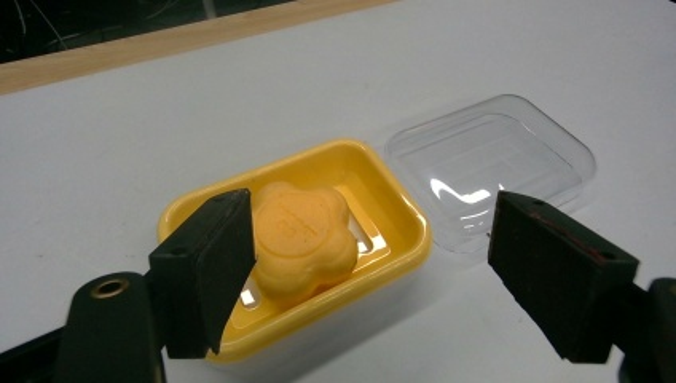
- Find the depth of the orange flower-shaped soap at column 305, row 233. Use cm.
= 16.5
- Can you tell me whether the spot at pixel column 472, row 165 or the yellow soap dish at column 396, row 209 is closer to the camera?
= yellow soap dish at column 396, row 209
- please estimate depth for the spot at pixel column 413, row 316
Use cm.
= 18.8
- Which is further off, the spot at pixel column 587, row 126 or the spot at pixel column 496, row 353?
= spot at pixel column 587, row 126
- i need the depth for the spot at pixel column 429, row 146
Use cm.
= 26.4
- What is the depth value of the spot at pixel column 305, row 227 in cm?
= 16.7
- Tell me how far into the scene the spot at pixel column 118, row 161 sits, measured from the camera. Use cm.
= 24.7
- How much is the distance from the yellow soap dish at column 396, row 209 to the orange flower-shaped soap at column 305, row 233 in cm?
= 5.9
